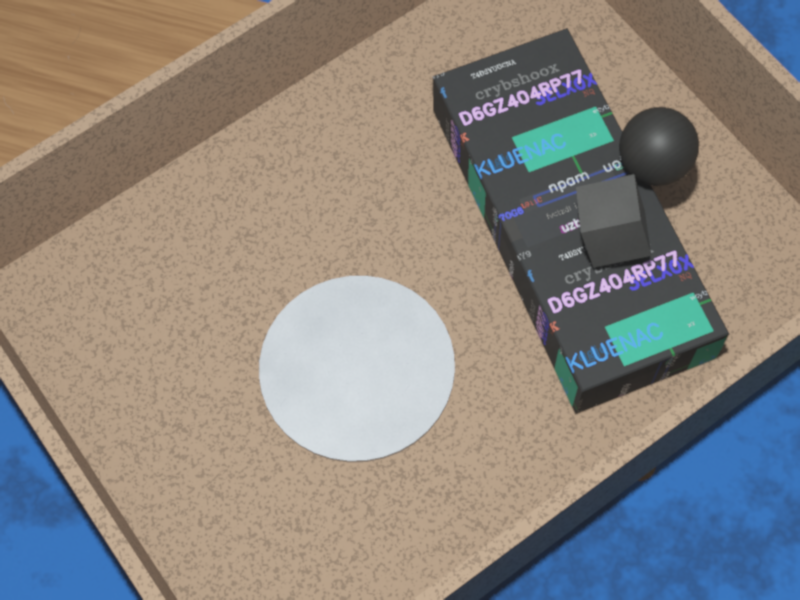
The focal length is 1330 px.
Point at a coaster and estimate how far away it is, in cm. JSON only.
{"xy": [357, 369], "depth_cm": 68.7}
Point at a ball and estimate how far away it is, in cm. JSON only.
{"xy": [659, 146], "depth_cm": 65.2}
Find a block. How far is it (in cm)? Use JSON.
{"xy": [613, 221], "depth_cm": 63.5}
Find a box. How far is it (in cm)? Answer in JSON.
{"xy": [528, 206], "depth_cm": 68.1}
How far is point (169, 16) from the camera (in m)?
0.781
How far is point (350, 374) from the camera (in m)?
0.686
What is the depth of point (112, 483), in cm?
67.2
